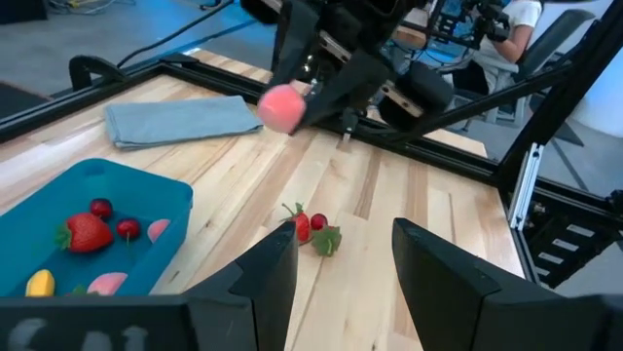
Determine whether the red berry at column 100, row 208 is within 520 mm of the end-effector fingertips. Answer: yes
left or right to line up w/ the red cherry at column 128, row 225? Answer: left
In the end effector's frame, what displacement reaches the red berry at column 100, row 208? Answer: left by 248 mm / down by 93 mm / forward by 216 mm
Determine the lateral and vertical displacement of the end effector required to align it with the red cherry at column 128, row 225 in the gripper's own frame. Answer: left by 210 mm / down by 107 mm
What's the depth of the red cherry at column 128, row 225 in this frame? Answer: 336 mm
